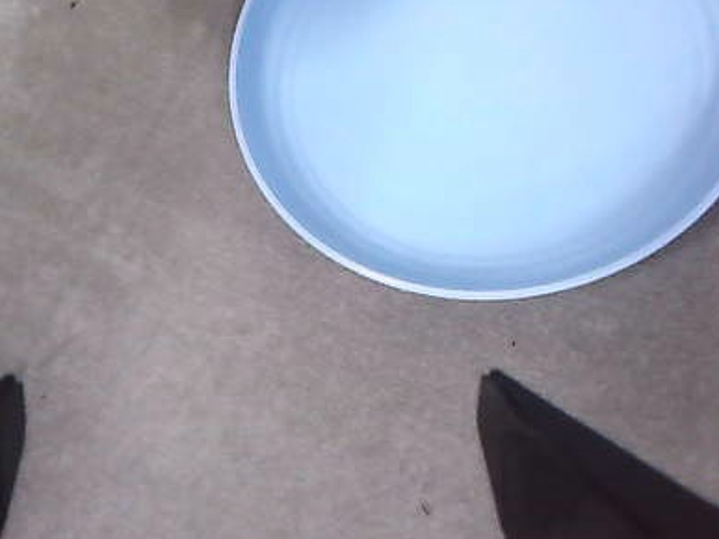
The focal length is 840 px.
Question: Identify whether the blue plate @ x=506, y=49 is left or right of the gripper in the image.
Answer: right

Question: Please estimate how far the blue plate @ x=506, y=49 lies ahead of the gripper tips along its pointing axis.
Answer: 23.6 centimeters

